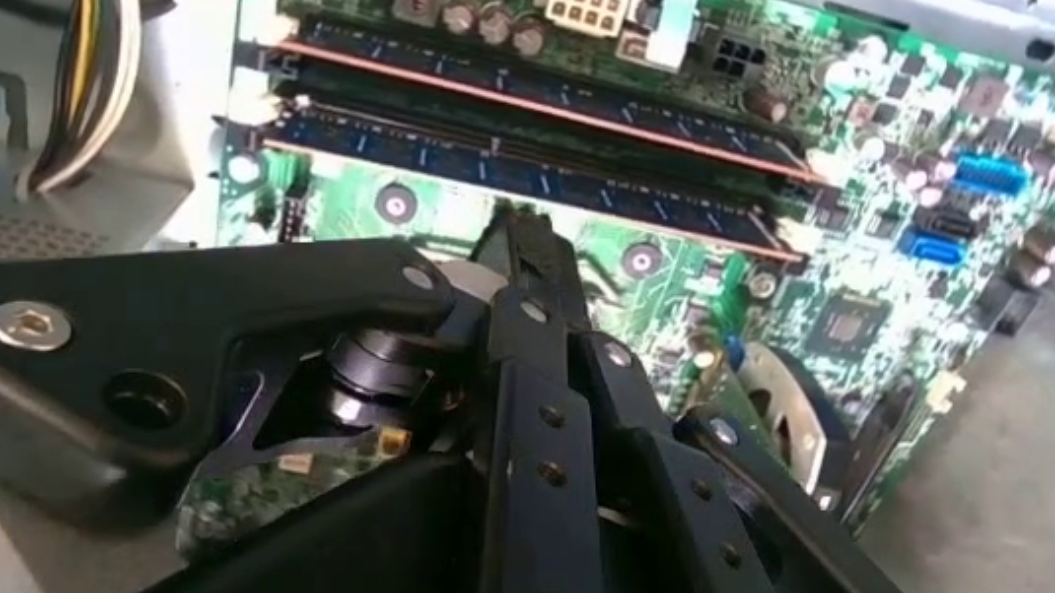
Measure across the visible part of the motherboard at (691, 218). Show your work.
Actual span ≈ 22.9 cm
Edge pixels: (273, 96), (1025, 316)
Span in the image = sqrt((1025 - 273)^2 + (316 - 96)^2) = 784 px
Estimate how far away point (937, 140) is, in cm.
22.0
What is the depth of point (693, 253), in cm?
23.5
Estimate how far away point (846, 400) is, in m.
0.261
